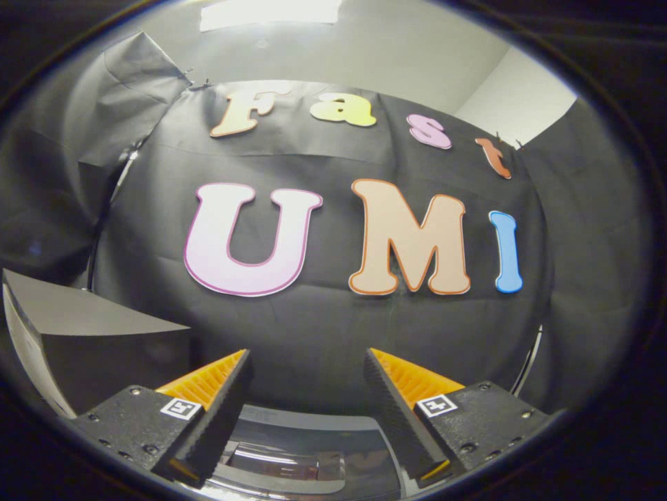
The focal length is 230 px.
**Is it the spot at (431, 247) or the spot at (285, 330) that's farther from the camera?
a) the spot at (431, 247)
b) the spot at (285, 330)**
a

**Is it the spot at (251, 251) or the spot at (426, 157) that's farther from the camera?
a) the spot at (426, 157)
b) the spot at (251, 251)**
a

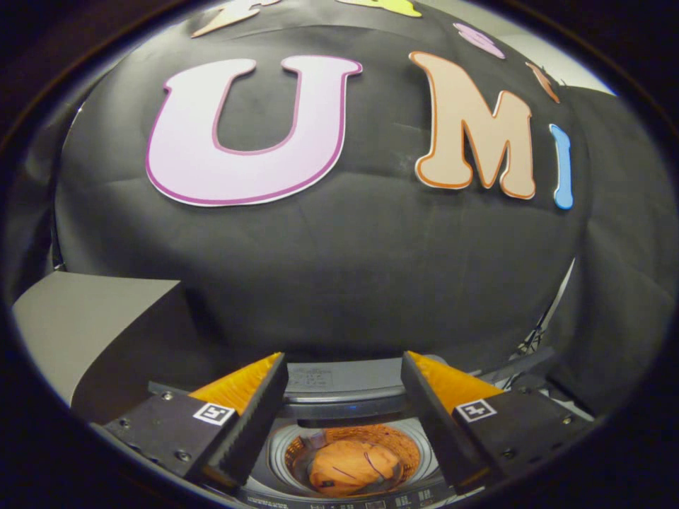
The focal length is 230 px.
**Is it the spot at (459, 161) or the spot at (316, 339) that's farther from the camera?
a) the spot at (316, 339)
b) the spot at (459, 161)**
a

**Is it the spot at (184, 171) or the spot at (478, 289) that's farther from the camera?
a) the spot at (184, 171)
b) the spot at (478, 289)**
b

